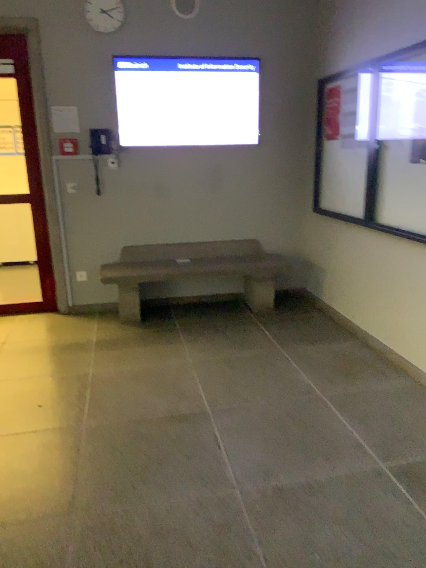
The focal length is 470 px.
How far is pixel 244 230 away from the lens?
4559 millimetres

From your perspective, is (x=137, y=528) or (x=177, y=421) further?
(x=177, y=421)

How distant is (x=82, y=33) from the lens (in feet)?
12.7

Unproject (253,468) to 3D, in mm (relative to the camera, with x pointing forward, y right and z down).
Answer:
(2189, 190, 884)

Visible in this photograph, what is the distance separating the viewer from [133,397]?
2.86 m

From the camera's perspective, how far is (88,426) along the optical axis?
256 centimetres

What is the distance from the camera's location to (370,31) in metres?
3.30

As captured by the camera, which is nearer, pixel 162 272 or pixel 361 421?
pixel 361 421

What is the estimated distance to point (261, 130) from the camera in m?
4.34

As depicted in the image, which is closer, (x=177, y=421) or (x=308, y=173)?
(x=177, y=421)

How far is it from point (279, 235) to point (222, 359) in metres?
1.73

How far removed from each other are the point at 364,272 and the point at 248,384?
1310mm

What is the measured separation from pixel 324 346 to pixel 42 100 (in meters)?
3.04

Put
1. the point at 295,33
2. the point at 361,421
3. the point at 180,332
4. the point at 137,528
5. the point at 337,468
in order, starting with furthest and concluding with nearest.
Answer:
1. the point at 295,33
2. the point at 180,332
3. the point at 361,421
4. the point at 337,468
5. the point at 137,528

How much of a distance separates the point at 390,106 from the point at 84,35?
2.52m

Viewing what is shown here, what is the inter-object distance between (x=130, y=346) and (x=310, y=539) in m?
2.15

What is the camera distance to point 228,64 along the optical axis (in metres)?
4.10

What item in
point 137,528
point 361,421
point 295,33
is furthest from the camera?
point 295,33

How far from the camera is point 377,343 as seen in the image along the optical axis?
343 centimetres

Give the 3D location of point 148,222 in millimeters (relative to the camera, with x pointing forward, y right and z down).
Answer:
(4363, -587, -517)

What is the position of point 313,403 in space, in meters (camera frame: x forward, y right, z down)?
(2.73, 0.58, 0.73)

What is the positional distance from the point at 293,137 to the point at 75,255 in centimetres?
230

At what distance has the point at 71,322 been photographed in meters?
4.16
